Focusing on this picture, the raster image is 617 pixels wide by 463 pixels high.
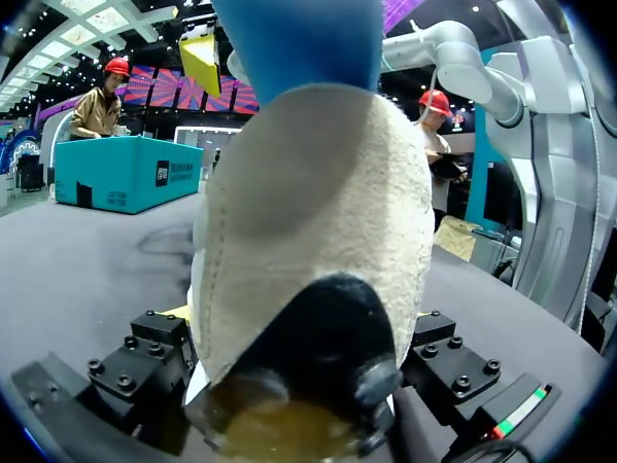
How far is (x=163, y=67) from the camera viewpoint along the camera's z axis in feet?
11.97

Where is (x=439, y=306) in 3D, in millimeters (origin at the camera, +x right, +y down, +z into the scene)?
(130, 75, 180)

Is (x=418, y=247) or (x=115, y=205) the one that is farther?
(x=115, y=205)

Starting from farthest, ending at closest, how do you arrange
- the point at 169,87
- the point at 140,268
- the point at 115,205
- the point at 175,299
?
the point at 169,87 > the point at 115,205 > the point at 140,268 > the point at 175,299

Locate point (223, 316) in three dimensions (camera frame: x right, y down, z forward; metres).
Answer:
(-0.026, 0.026, 0.059)

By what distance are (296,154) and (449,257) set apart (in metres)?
0.41

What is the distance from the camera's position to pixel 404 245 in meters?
0.06

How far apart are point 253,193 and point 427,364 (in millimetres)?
91

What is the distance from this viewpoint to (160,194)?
1.255 feet

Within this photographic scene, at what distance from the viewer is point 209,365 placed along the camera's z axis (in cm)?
5.9

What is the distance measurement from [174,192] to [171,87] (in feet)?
19.78

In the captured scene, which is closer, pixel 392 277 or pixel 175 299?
pixel 392 277

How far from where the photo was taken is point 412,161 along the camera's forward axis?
0.07 m

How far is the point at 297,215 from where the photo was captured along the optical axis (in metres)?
0.06

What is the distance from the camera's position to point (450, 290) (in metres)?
0.21

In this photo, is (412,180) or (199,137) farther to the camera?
(199,137)

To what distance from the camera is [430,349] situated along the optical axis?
7.5 centimetres

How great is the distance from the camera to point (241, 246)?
0.06 m

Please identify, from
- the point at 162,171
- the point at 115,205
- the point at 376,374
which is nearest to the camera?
the point at 376,374

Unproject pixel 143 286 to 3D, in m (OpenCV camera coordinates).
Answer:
(-0.131, 0.045, 0.134)

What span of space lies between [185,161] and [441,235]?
7.682 ft

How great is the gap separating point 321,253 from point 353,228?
0.01 m

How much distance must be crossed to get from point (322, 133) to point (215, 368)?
3.33 inches
